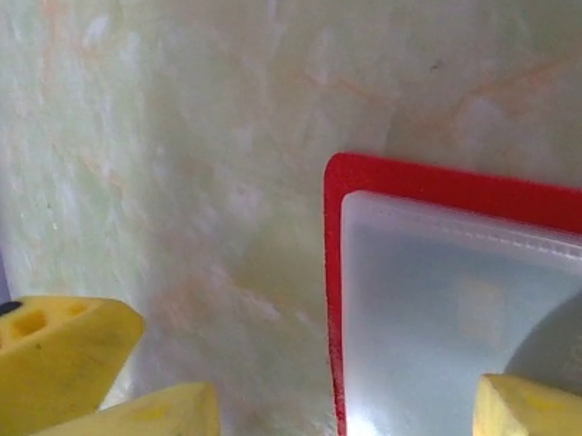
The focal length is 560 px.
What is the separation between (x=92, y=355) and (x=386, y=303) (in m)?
0.105

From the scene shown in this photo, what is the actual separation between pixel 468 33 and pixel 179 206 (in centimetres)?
12.4

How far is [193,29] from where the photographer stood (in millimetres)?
154

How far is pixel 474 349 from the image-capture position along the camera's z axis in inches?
3.85

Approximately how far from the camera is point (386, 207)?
0.108 meters

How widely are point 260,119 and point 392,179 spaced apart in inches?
1.78

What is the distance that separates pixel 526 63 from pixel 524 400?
50mm

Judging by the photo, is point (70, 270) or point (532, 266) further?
point (70, 270)

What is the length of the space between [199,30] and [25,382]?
4.48 inches

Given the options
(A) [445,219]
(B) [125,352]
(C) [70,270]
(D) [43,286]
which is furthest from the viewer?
(D) [43,286]

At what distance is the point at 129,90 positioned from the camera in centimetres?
19.9

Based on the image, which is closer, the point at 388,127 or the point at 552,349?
the point at 552,349

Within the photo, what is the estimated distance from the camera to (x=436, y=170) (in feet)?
0.323

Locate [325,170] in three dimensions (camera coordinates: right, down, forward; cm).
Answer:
(0.8, -1.1, 12.4)

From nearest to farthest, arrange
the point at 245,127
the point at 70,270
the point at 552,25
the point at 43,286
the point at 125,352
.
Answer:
the point at 552,25 < the point at 245,127 < the point at 125,352 < the point at 70,270 < the point at 43,286

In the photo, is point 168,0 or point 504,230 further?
point 168,0

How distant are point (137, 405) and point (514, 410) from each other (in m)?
0.054

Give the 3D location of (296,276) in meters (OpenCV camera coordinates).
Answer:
(0.002, 0.015, 0.144)

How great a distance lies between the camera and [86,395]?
0.604 feet

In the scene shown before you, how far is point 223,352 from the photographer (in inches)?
7.48

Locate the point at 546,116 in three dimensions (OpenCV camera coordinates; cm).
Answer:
(3.8, -1.5, 8.0)

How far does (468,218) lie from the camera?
93mm

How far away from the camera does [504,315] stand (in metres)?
0.090
